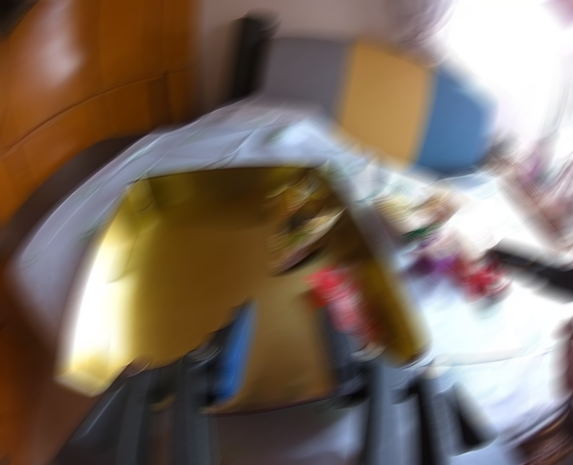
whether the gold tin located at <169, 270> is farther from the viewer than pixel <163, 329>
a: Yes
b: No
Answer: a
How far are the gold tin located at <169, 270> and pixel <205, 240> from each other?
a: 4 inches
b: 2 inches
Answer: b
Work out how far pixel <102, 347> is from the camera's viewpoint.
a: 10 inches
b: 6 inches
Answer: b
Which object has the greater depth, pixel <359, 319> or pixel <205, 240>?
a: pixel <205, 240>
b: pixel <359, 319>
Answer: a
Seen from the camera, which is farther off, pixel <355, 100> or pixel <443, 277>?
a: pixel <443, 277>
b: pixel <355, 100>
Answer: b
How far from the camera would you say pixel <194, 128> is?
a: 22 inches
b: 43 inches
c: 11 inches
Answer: a
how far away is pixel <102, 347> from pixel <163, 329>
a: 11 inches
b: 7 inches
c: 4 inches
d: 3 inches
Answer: d
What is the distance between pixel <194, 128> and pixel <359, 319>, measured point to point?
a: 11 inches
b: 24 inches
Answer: b
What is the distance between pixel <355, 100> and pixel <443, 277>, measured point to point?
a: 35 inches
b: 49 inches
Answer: a
